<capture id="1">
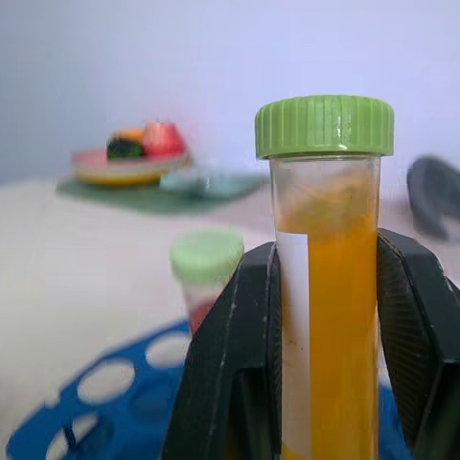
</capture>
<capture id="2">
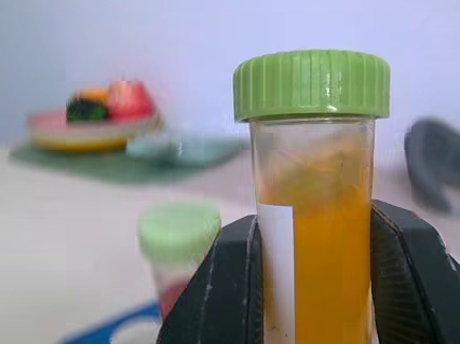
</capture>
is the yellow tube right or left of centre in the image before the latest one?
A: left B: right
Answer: B: right
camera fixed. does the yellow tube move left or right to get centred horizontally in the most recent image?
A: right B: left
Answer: B: left
